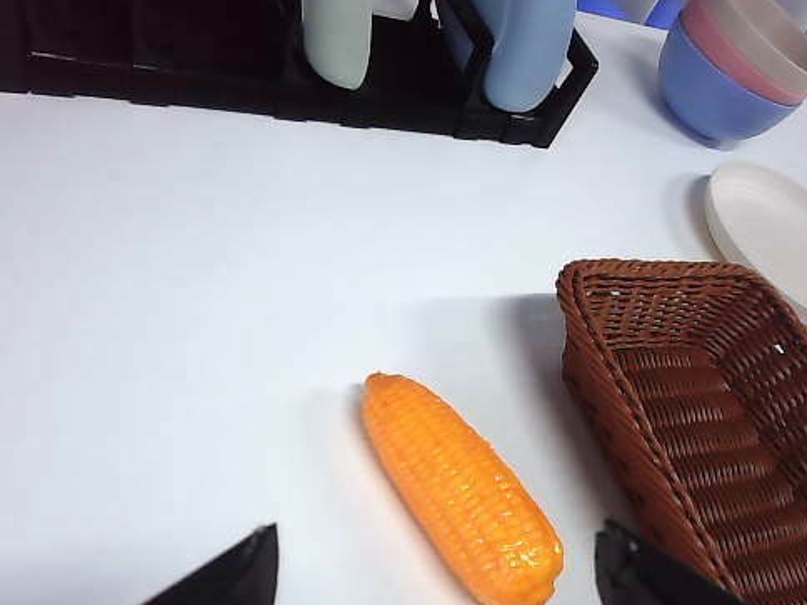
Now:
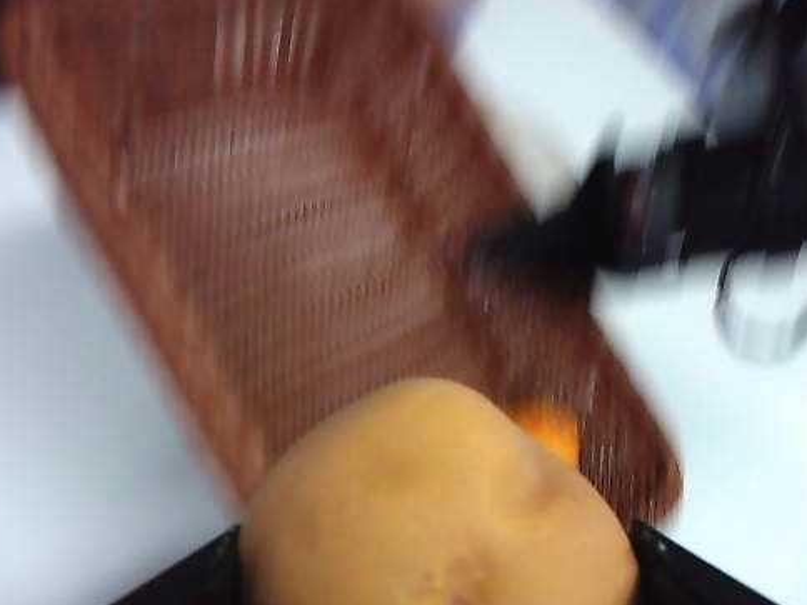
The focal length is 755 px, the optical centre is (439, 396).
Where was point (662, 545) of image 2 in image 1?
on the gripper
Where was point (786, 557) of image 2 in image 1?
out of view
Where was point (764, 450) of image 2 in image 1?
out of view
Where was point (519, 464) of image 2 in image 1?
moved
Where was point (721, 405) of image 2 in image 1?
out of view
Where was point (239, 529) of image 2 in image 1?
on the gripper
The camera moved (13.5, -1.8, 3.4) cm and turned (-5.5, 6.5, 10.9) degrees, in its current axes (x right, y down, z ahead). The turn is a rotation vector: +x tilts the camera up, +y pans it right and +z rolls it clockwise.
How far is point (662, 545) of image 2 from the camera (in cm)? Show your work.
Match in image 1: it moves with the camera, so can't triangulate
Depth by eye ≈ 11.9 cm
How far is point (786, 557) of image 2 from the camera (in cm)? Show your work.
Match in image 1: out of view, so can't triangulate
Depth by eye ≈ 55.1 cm
